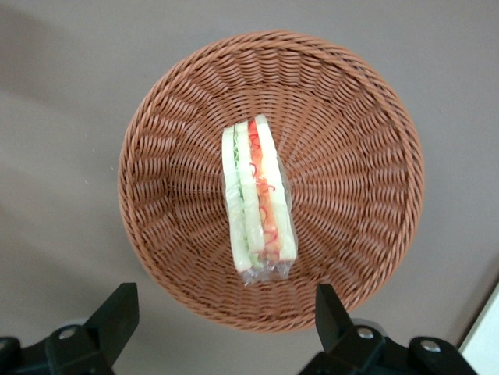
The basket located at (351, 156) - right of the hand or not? yes
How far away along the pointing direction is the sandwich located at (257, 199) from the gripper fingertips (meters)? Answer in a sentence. In the gripper's forward direction, the gap from the tips to the sandwich located at (257, 199) measures 0.086 meters.
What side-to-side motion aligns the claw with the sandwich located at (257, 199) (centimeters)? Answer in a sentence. Laterally, the sandwich located at (257, 199) lies away from the gripper tips by 1.7 centimeters to the right.
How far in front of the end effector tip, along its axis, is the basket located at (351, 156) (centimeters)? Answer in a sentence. Moving straight along its axis, the tool tip reaches the level of the basket located at (351, 156) after 16.8 centimeters.
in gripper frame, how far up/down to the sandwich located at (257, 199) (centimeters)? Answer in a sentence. For the arm to point straight at the sandwich located at (257, 199), its up/down shift in the gripper's frame is 3.2 centimeters up.
